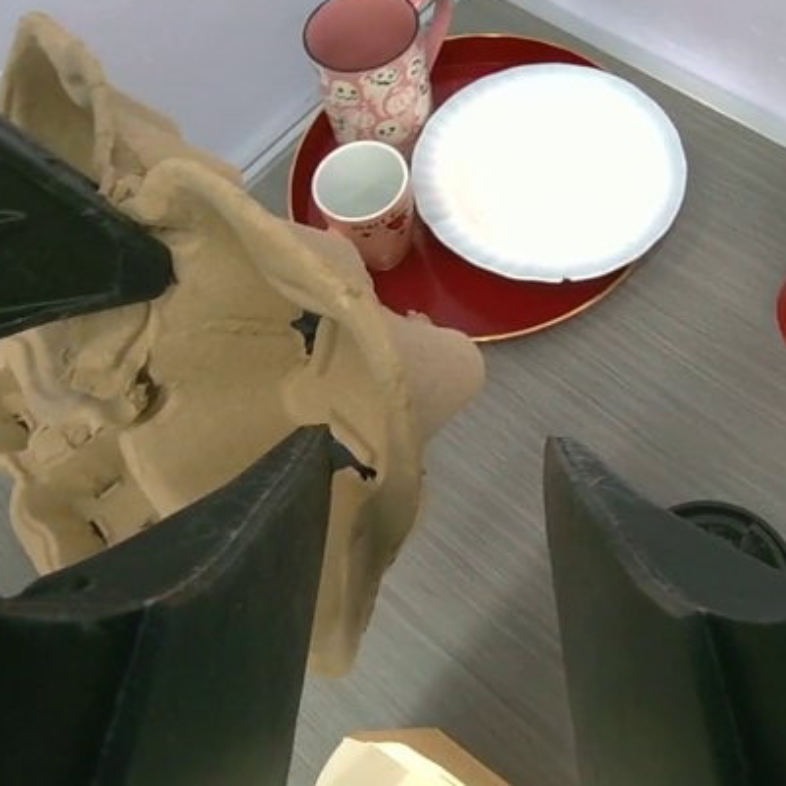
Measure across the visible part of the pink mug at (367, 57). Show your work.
Real size ≈ 9.4 cm
Edges: (305, 46), (430, 68)
Size in pixels = √((430 - 305)² + (68 - 46)²) = 127 px
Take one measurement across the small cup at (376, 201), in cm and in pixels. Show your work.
Real size ≈ 8.2 cm
Edges: (329, 154), (411, 236)
Size in pixels = √((411 - 329)² + (236 - 154)²) = 116 px
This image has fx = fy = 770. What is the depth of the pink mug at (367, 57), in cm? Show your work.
Depth = focal length × real size / size in pixels = 770 × 9.4 / 127 = 57.0 cm
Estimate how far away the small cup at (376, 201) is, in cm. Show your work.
Depth = focal length × real size / size in pixels = 770 × 8.2 / 116 = 54.4 cm
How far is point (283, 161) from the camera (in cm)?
66.9
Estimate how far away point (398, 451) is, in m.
0.147
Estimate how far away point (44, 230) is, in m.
0.156
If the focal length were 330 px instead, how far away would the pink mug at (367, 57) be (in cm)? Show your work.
Depth = focal length × real size / size in pixels = 330 × 9.4 / 127 = 24.4 cm
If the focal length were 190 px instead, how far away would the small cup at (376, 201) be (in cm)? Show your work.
Depth = focal length × real size / size in pixels = 190 × 8.2 / 116 = 13.4 cm
